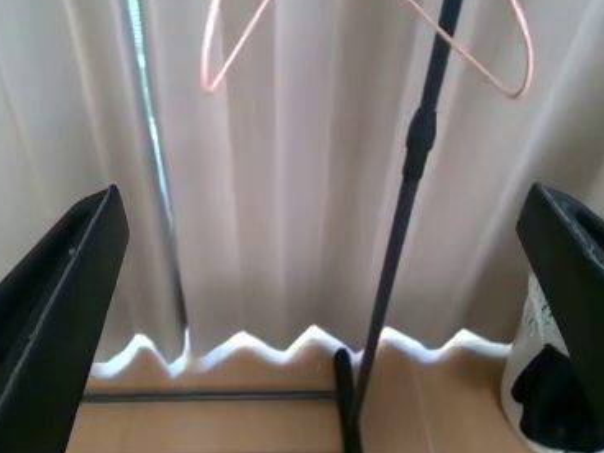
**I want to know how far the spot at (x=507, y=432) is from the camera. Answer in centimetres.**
127.2

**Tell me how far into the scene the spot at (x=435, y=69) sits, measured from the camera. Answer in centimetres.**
61.7

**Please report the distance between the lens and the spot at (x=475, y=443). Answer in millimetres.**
1250

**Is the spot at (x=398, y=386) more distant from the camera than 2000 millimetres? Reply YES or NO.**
NO

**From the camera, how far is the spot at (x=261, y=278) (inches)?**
46.6

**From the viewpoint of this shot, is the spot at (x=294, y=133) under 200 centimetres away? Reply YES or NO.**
YES

